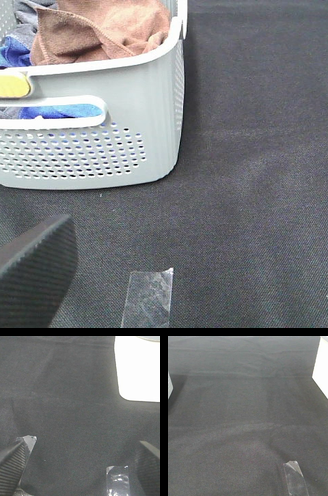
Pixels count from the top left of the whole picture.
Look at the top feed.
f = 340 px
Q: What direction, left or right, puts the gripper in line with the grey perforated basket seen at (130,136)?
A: The grey perforated basket seen at (130,136) lies to the gripper's left.
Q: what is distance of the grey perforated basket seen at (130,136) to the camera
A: The camera's distance to the grey perforated basket seen at (130,136) comes out to 34.8 cm.
